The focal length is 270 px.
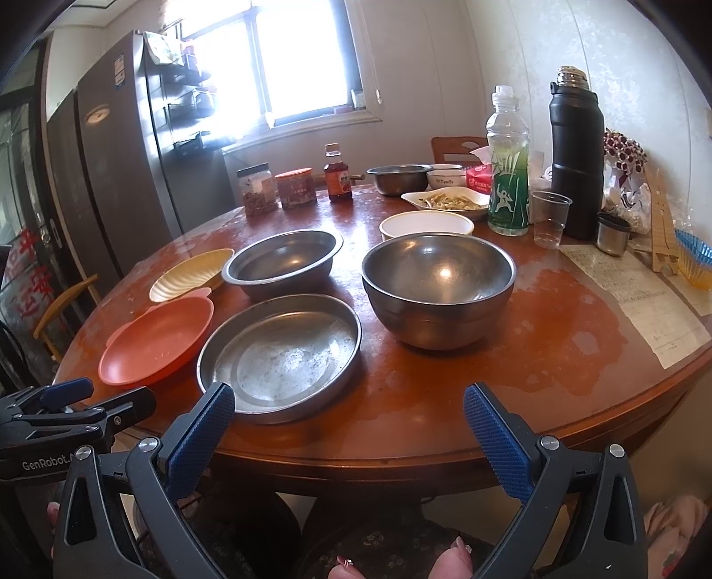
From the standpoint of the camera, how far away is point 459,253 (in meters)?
0.227

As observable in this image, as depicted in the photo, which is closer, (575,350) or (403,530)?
(575,350)

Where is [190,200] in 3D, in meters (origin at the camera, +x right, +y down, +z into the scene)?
(-0.745, -0.485, 1.053)

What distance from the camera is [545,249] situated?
318mm

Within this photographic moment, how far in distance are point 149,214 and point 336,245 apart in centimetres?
105.9

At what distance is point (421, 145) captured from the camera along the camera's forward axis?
1310 mm

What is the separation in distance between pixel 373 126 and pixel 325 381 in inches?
58.63

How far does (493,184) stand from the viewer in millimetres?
345

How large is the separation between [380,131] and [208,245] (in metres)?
1.186

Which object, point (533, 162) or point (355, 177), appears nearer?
point (533, 162)

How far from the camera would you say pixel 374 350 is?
0.718 ft

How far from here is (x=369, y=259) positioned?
0.216 m

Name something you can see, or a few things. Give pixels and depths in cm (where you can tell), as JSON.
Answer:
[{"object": "green bottle", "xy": [507, 178], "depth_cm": 31.8}, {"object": "fridge", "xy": [107, 178]}, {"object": "steel pan", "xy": [280, 356], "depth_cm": 22.6}]

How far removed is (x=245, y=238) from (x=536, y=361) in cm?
54.1

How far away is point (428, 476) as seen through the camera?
0.446 ft

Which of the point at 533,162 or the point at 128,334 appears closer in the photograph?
the point at 128,334

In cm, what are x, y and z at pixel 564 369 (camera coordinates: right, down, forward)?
(16.5, 5.1, 16.1)

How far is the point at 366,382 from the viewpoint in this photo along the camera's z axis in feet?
0.632
